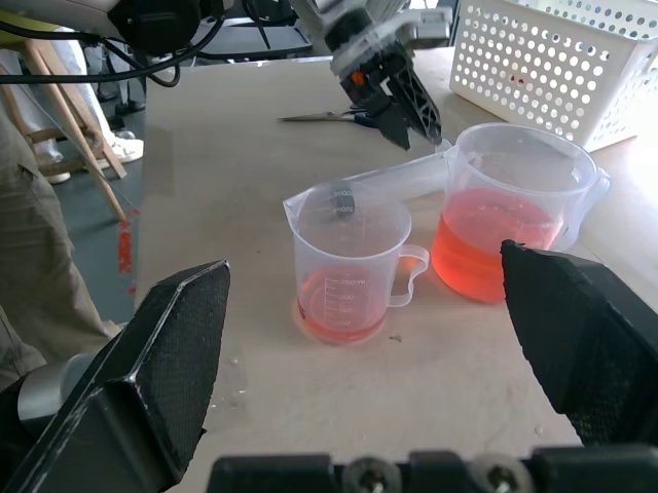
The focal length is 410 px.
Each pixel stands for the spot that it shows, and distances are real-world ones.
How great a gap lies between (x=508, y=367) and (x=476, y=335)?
0.094ft

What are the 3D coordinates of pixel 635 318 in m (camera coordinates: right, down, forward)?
(0.048, 0.011, 0.062)

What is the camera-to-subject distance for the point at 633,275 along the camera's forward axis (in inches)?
12.60

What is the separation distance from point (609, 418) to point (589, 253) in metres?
0.328

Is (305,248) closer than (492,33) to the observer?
Yes

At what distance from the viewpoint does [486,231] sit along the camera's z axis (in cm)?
27.1

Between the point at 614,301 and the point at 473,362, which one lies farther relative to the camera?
the point at 473,362

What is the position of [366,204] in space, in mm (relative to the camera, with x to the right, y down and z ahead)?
(28, -28, 270)

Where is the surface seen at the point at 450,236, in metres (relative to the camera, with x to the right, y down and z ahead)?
(0.093, -0.007, 0.297)

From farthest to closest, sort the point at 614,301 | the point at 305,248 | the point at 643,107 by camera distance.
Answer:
the point at 643,107
the point at 305,248
the point at 614,301

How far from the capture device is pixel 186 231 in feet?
1.144

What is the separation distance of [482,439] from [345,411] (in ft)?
0.256

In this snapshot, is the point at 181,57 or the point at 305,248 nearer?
the point at 305,248

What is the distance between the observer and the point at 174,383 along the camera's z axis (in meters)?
0.069

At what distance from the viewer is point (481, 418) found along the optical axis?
0.235 meters

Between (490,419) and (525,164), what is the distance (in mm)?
180

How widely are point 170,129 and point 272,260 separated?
0.257 metres

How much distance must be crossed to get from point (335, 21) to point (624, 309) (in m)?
0.325

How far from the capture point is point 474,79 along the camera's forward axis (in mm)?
522

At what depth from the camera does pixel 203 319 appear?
0.083 meters

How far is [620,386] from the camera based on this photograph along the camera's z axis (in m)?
0.062

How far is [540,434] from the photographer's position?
0.228 m

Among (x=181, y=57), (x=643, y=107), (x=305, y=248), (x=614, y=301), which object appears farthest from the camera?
(x=643, y=107)
